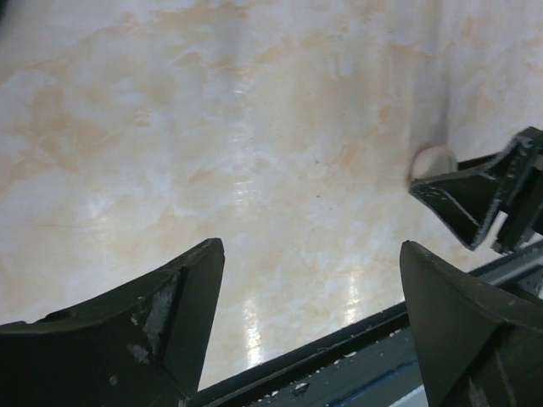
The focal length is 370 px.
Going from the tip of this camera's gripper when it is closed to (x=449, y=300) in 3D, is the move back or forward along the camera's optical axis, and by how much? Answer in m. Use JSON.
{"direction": "back", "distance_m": 0.058}

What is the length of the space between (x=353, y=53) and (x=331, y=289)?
0.201m

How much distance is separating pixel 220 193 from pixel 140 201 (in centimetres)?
5.0

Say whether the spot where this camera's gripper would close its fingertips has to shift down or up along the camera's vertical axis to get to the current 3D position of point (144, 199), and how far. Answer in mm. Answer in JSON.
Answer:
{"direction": "up", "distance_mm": 22}

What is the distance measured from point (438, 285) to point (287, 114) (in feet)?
0.591

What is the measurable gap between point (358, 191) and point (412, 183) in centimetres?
5.7

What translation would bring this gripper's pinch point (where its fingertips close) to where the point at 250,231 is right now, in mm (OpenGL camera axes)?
(-30, -2, -124)

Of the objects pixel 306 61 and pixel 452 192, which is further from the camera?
pixel 452 192

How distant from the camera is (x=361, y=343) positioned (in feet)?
1.268

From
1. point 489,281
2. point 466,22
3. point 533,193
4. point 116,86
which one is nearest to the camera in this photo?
point 116,86

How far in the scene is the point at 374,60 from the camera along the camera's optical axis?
10.66 inches

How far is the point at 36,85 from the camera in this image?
18.8cm

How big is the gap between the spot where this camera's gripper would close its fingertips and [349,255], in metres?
0.193

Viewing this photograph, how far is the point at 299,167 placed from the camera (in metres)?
0.273

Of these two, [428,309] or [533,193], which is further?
[533,193]

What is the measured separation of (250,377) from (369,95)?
261 mm

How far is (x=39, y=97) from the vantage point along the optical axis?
0.190m

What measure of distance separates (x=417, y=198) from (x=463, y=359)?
0.939 feet

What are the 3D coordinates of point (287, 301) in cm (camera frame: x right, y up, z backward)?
(1.4, -8.4, -31.3)

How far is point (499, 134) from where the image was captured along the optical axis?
1.235 ft

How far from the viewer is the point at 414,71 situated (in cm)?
29.2

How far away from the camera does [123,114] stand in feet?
0.687

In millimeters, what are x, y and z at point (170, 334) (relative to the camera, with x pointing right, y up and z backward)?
(-26, -34, -99)

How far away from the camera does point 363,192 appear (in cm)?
31.1

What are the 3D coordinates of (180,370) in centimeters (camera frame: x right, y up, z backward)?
(-2.5, -4.7, -10.5)

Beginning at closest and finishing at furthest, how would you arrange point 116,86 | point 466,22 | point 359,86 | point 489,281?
1. point 116,86
2. point 359,86
3. point 466,22
4. point 489,281

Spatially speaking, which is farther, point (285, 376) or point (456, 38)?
point (285, 376)
